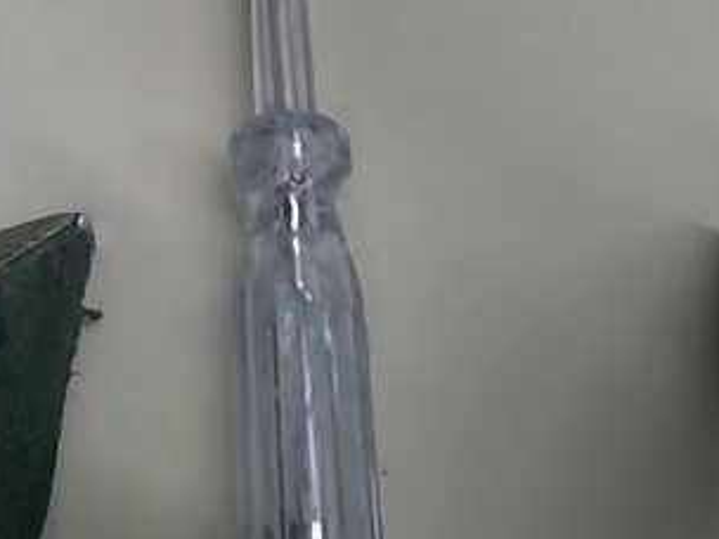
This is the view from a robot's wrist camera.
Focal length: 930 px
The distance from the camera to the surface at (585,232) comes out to 4.1 inches.
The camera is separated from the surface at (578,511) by 3.7 inches.
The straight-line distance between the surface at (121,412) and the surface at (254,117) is 1.4 inches.
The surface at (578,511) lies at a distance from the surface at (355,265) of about 1.3 inches.
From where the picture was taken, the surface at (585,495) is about 3.7 inches away.
